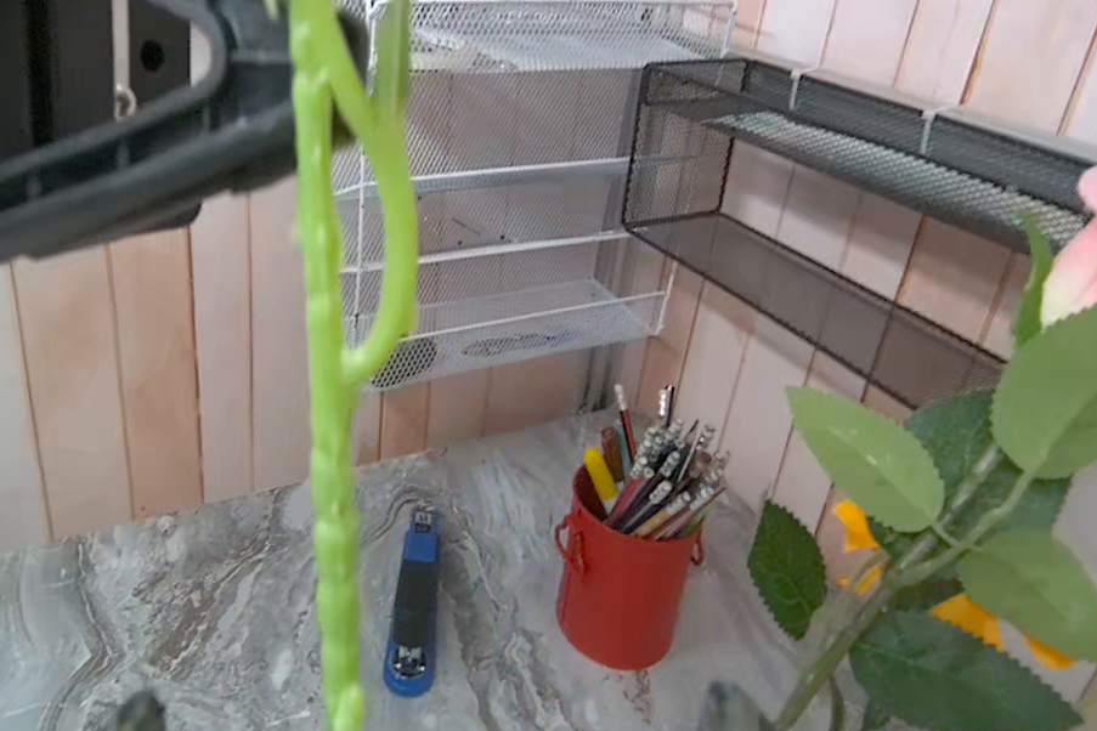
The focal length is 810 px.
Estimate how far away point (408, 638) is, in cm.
57.2
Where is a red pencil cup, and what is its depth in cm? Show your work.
Pixel: (620, 588)
Opposite edges: (562, 556), (680, 603)
Size in pixels = sqrt((680 - 562)^2 + (603 - 556)^2) = 127 px
True size ≈ 8.9 cm
Depth = focal length * true size / size in pixels = 810 * 8.9 / 127 = 56.8 cm
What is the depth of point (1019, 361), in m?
0.216
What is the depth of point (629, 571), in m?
0.580
